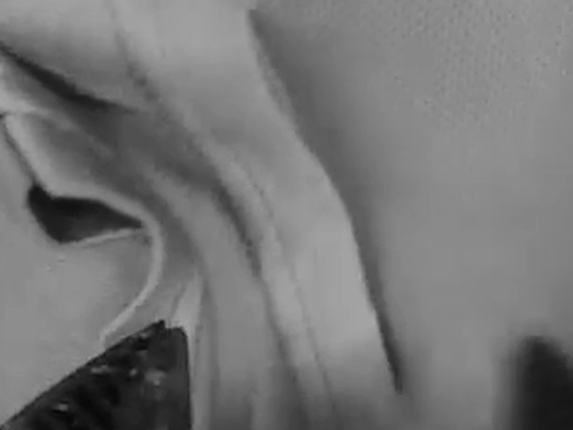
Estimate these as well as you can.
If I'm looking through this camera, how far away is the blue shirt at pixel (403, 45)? about 13.6 centimeters
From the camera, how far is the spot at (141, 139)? about 13.9 centimeters
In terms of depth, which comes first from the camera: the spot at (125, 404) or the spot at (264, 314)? the spot at (125, 404)
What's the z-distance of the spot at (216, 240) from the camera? about 14.6 centimeters
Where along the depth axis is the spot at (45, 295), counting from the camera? about 14.5 centimeters
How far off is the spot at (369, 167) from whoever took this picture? about 14.5 centimeters
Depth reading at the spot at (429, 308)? about 15.5 centimeters
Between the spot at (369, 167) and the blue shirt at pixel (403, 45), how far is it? about 2.1 centimeters
